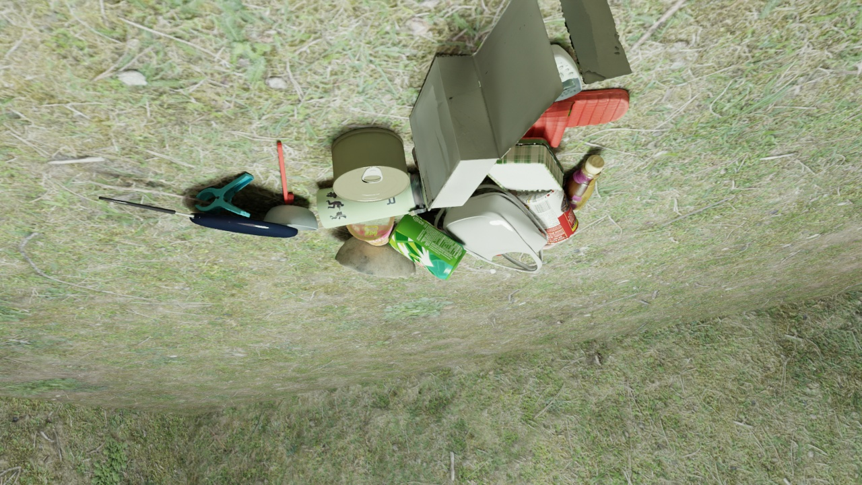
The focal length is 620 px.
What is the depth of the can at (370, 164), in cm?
104.0
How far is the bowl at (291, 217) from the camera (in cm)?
120.2
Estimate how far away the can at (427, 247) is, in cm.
124.9
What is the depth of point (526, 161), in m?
1.050
